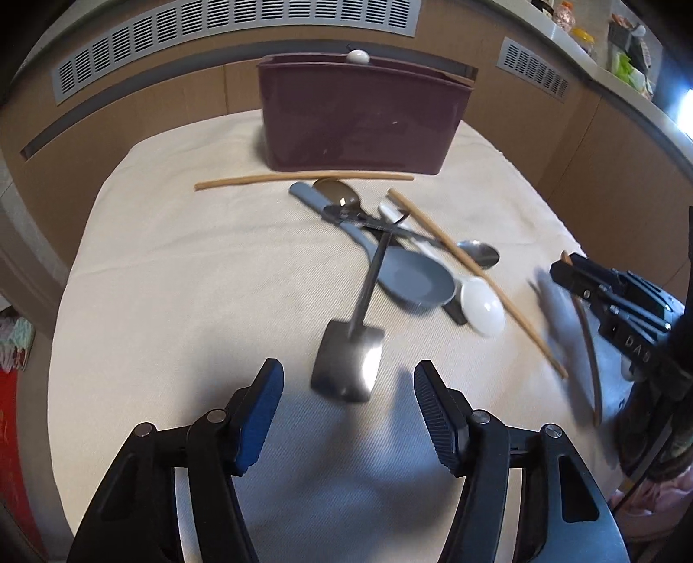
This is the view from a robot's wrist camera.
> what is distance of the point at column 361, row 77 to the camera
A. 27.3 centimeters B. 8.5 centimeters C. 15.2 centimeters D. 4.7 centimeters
C
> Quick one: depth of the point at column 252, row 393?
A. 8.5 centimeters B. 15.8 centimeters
A
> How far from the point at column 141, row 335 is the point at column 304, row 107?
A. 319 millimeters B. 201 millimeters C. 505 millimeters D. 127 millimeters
B
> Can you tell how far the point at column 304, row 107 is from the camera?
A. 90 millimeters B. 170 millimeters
B
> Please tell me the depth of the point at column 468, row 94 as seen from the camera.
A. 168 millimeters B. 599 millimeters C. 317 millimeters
A
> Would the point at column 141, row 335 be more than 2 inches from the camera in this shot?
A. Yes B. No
A
